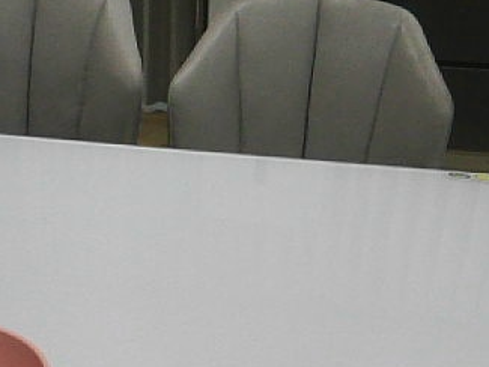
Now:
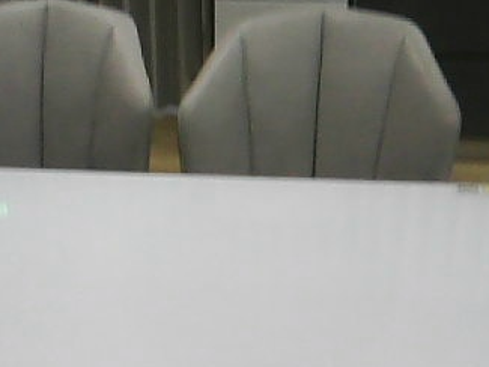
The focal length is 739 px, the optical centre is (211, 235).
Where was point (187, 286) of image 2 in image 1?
[170, 250]
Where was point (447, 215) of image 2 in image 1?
[439, 196]
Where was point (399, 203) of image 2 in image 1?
[390, 183]
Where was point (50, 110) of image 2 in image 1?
[37, 83]
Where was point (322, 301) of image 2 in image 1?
[309, 270]
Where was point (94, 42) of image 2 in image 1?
[86, 13]
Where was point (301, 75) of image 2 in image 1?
[295, 60]
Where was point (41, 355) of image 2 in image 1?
[14, 308]
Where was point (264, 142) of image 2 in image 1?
[254, 125]
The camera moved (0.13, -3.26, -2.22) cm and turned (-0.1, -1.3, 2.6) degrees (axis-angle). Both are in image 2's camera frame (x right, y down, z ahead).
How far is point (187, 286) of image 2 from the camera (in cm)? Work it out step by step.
In image 1: (170, 250)
Lens distortion: small
With the camera's turn undone = (170, 250) rotated by (0.1, 1.3, -2.6) degrees = (187, 250)
Shift in y = 250 - 286 = -36 px
Pixels from centre = 250 - 235 = 15 px
Depth = (focal length * move down - pixels from centre * move ahead) / shift = (739 * (-3.26) - 15 * (-2.22)) / (-36) = (-2409.14 - (-33.3)) / (-36) = -2375.84 / (-36) = 66.0 cm
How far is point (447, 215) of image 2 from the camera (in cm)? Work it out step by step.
In image 1: (439, 196)
Lens distortion: small
With the camera's turn undone = (439, 196) rotated by (0.1, 1.3, -2.6) degrees = (455, 184)
Shift in y = 184 - 215 = -31 px
Pixels from centre = 184 - 235 = -51 px
Depth = (focal length * move down - pixels from centre * move ahead) / shift = (739 * (-3.26) - (-51) * (-2.22)) / (-31) = (-2409.14 - 113.22) / (-31) = -2522.36 / (-31) = 81.4 cm
